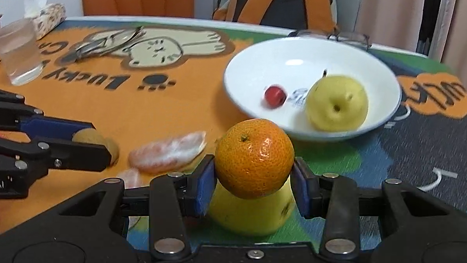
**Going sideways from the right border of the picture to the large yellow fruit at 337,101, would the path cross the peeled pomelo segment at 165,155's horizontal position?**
no

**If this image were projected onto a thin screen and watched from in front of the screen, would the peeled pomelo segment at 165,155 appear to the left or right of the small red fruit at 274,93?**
left

